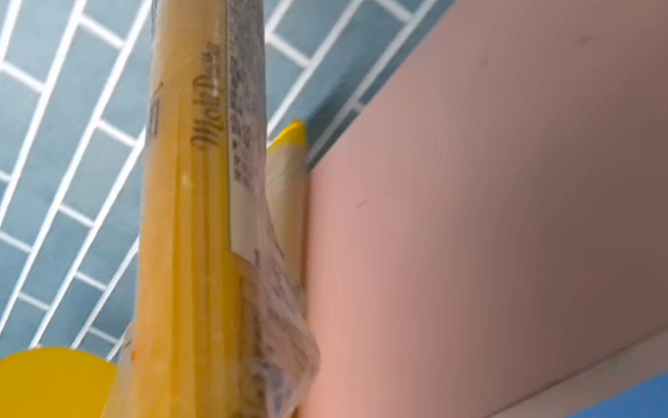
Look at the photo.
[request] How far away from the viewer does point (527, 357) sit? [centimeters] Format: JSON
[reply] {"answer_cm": 15.4}
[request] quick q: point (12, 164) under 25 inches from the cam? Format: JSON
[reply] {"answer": true}
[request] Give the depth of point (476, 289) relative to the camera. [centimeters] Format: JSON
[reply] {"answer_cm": 18.0}
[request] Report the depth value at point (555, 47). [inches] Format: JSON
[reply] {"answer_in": 8.3}
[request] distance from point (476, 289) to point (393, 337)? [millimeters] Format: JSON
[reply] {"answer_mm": 35}
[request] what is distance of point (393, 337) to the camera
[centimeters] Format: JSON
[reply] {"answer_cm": 19.9}
